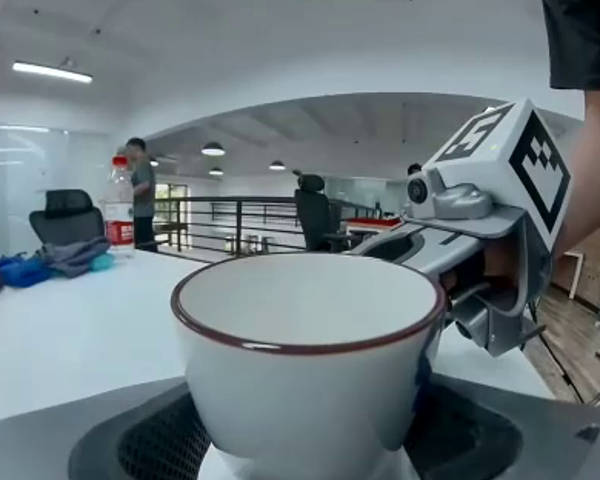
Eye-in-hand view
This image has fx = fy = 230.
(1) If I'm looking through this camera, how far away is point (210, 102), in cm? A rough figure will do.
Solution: 308cm
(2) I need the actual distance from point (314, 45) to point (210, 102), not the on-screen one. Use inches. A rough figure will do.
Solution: 65in
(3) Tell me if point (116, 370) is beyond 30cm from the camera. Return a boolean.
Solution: false
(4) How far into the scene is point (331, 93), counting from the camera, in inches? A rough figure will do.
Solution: 95in
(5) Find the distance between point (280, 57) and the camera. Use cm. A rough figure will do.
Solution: 258cm
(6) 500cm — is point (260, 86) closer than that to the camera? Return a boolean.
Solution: true
